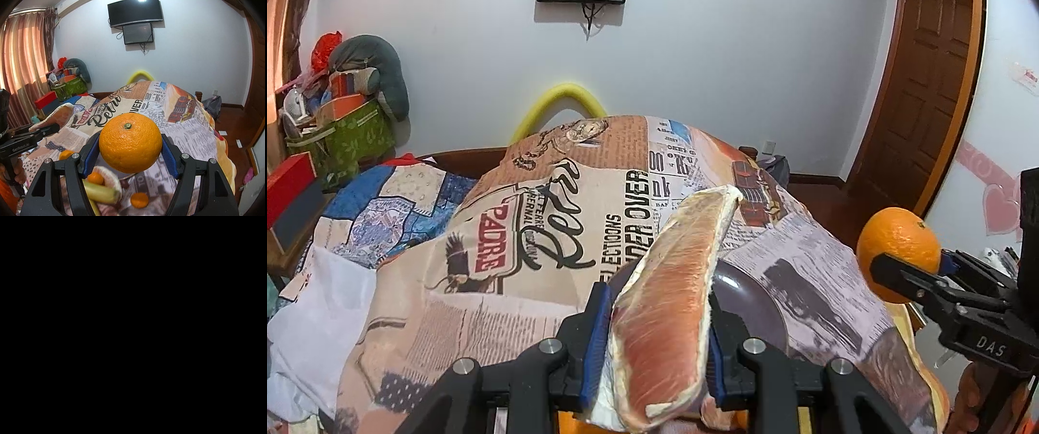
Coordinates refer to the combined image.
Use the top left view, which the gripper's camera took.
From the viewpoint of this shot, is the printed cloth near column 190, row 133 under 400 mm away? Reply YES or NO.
YES.
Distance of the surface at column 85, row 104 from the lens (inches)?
Estimated at 38.2 in.
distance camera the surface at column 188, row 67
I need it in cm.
Close to 119.0 cm.
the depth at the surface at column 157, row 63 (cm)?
Looks like 129.9 cm.
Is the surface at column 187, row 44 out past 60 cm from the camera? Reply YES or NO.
YES.
